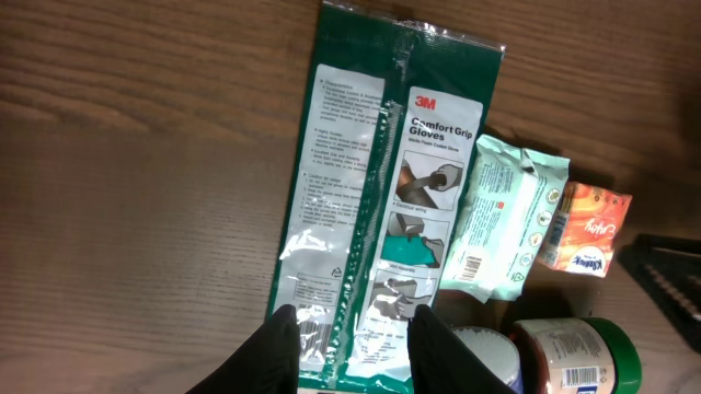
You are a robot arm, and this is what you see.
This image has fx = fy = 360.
Quick check: how far is the spot at (x=604, y=128) from the spot at (x=461, y=304), in centimeters? Tell me briefly. Somewhere around 19.8 centimetres.
How far would I have to move to get from the spot at (x=12, y=233) to the spot at (x=444, y=174) in a straight line, in centimeters? Answer in a sentence. They're about 32.1 centimetres apart.
Range to the spot at (x=604, y=128), in centimeters? Tell me briefly. Approximately 30.6 centimetres.
From the camera, how far is the spot at (x=461, y=304), in centimeters? Tell me briefly. 31.9 centimetres, roughly.
Does the spot at (x=485, y=236) fall at a range of less than 70 centimetres from the camera? (Y/N) Y
does the spot at (x=514, y=308) sit closer to the lens than the spot at (x=12, y=233) does
(Y/N) N
Estimate how far from the lens the spot at (x=444, y=174) is. [centimeters] Answer in a sentence. The spot at (x=444, y=174) sits about 27.4 centimetres away.
